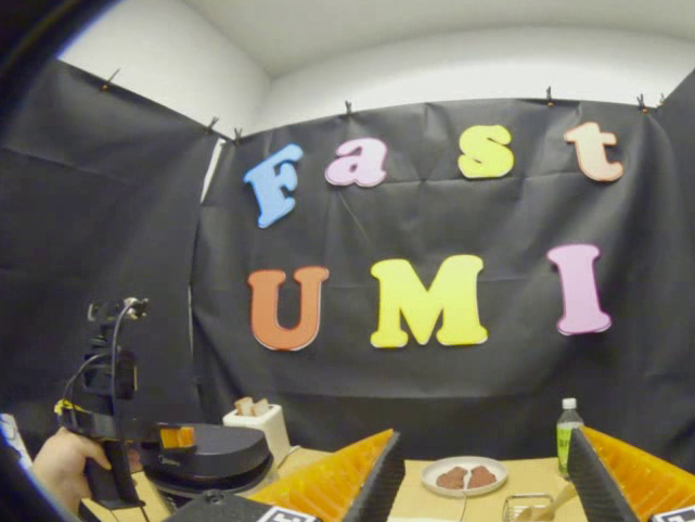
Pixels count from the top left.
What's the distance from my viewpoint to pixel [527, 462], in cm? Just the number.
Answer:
63
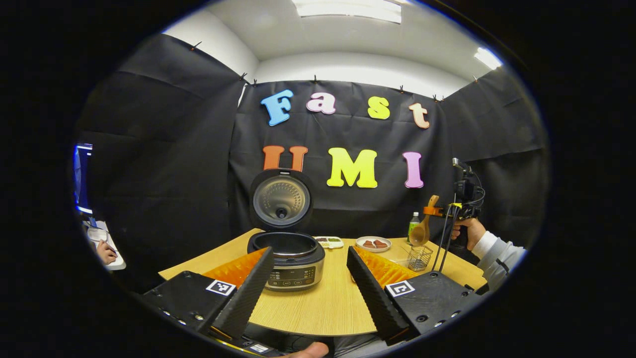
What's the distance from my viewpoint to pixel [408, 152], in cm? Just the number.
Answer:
96
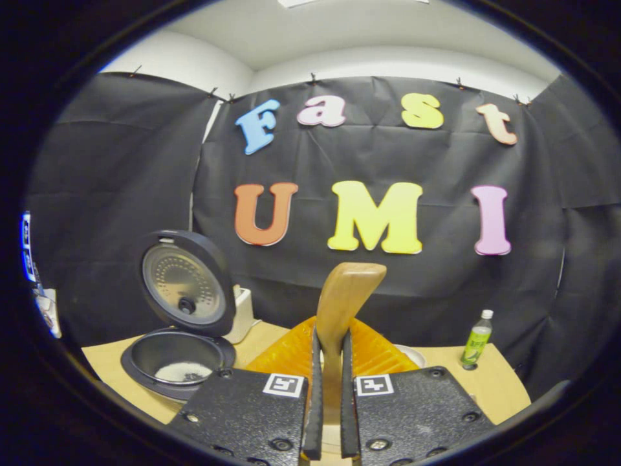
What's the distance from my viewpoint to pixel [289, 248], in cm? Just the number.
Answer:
83
